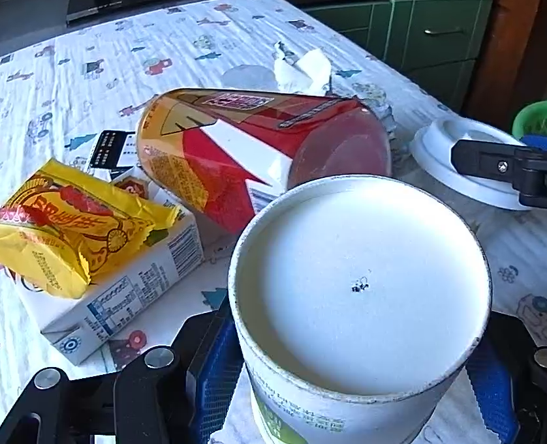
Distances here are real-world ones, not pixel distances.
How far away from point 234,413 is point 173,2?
68.4cm

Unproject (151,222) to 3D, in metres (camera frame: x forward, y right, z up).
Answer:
(0.198, -0.062, -0.001)

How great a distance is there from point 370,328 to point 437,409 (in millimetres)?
146

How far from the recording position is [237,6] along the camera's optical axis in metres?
0.571

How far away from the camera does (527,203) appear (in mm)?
134

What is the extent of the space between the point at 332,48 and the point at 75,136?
31.3 centimetres

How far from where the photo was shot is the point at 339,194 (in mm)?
87

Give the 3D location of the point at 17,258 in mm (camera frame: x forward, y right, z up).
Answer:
(167, -125, -21)

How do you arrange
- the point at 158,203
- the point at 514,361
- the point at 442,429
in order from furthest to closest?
the point at 158,203 → the point at 442,429 → the point at 514,361

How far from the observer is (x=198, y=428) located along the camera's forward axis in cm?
7.3

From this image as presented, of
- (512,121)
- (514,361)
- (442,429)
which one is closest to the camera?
(514,361)

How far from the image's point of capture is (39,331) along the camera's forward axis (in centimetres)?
16.8

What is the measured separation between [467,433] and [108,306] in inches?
7.51

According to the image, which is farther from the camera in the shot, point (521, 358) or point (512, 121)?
point (512, 121)

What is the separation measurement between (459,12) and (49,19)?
997 mm

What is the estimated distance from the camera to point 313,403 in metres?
0.069

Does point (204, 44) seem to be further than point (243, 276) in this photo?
Yes

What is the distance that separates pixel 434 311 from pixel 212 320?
2.07 inches

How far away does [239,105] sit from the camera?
0.592 feet

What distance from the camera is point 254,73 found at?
0.408 metres

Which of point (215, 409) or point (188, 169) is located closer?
point (215, 409)

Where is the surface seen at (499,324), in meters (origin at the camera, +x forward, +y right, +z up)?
(0.082, 0.052, -0.026)

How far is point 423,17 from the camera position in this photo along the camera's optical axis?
2.829ft
